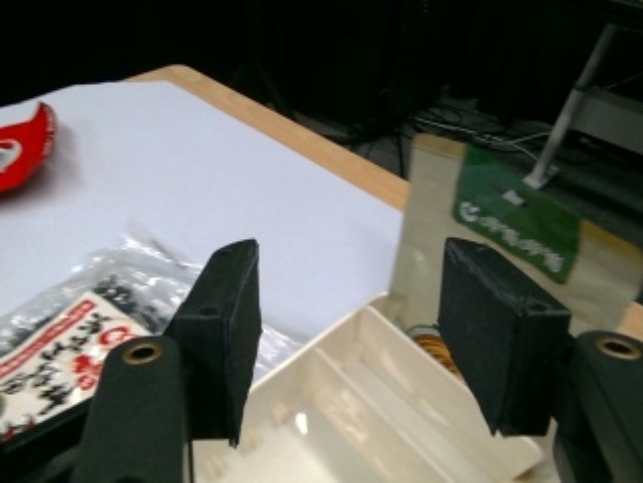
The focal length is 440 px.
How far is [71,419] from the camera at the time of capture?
0.061 metres

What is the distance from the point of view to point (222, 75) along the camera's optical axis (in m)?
1.641

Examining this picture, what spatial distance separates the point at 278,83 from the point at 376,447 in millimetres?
1614

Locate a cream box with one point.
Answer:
(370, 401)

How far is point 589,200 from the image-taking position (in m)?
1.664

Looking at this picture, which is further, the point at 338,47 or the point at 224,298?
the point at 338,47

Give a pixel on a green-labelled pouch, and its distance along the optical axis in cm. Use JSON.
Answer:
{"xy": [509, 220], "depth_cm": 22.4}

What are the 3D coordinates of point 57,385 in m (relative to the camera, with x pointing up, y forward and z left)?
(-0.091, 0.271, 0.167)

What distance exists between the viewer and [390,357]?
289 mm

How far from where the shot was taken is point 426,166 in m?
0.248

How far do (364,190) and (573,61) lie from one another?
1704 millimetres

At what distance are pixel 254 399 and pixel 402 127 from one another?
184.1 cm

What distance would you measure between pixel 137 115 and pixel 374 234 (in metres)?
0.357

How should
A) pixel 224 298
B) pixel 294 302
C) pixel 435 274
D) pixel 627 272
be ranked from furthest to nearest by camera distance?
pixel 294 302 → pixel 435 274 → pixel 627 272 → pixel 224 298

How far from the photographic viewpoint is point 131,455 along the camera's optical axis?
0.047 m

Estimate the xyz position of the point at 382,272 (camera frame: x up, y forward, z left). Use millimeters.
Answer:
(-28, 395, -55)

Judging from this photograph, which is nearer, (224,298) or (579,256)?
(224,298)

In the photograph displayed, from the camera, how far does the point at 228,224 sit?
427 millimetres

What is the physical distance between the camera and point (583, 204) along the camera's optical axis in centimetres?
164.1
